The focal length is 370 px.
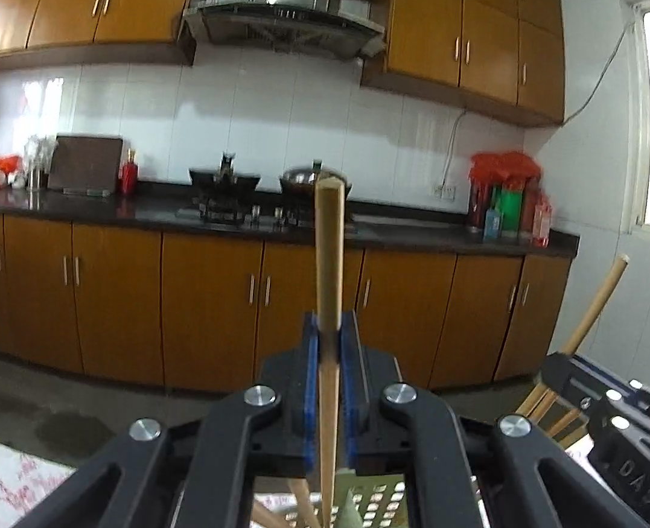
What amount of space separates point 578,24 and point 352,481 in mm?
2275

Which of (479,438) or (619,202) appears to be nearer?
(479,438)

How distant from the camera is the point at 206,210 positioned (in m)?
1.378

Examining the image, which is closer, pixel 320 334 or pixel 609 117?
pixel 320 334

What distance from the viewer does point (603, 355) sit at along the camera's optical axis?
52.12 inches

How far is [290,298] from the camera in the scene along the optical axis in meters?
1.329

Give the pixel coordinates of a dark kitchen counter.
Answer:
(101,207)

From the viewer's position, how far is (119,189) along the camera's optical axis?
1.558 m

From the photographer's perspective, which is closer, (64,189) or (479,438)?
(479,438)

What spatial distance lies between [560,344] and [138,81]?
250.5cm

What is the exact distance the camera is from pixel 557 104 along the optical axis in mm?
1554

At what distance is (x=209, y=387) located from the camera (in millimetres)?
1365

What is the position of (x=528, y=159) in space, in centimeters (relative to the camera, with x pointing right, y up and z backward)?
(115.6, 57.3, -180.8)

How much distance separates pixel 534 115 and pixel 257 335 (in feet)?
5.620

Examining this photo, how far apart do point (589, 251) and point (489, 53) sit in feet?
3.508

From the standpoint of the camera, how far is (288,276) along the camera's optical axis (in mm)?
1307

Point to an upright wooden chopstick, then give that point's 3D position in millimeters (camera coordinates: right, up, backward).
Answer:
(329, 250), at (1, 4, -94)

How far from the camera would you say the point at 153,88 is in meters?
1.521

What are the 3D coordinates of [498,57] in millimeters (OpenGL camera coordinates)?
(836, 972, -1434)
